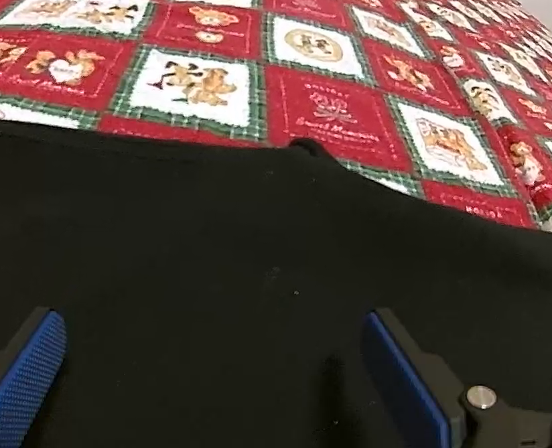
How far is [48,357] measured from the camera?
0.305ft

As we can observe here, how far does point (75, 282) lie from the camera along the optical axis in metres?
0.13

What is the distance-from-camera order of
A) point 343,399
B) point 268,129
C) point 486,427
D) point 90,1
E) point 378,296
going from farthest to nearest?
point 90,1 > point 268,129 > point 378,296 > point 343,399 > point 486,427

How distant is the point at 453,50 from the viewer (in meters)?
0.43

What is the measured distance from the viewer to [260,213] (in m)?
0.17

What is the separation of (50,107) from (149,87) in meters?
0.06

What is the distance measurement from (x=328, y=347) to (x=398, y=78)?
263 mm

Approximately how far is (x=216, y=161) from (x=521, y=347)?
164mm

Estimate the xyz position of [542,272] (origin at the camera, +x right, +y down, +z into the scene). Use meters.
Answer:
(0.142, 0.027, 0.184)

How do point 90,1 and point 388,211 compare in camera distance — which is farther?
point 90,1

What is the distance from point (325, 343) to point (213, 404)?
0.04 m

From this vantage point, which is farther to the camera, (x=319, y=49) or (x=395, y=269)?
(x=319, y=49)

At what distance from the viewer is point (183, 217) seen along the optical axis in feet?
0.51

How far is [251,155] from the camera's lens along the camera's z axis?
0.18m

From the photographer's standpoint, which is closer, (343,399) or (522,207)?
(343,399)

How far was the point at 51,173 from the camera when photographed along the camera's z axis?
15.0 centimetres

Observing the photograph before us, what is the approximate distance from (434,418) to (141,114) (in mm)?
206

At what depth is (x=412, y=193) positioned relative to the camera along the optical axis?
227 mm

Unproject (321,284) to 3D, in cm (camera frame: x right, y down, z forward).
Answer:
(1.7, 2.3, 15.4)

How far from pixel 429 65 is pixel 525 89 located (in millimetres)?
163

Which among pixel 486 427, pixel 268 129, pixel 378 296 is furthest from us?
pixel 268 129

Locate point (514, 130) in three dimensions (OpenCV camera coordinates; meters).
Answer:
(0.217, -0.078, 0.319)

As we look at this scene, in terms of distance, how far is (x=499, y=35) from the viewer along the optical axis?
583 millimetres
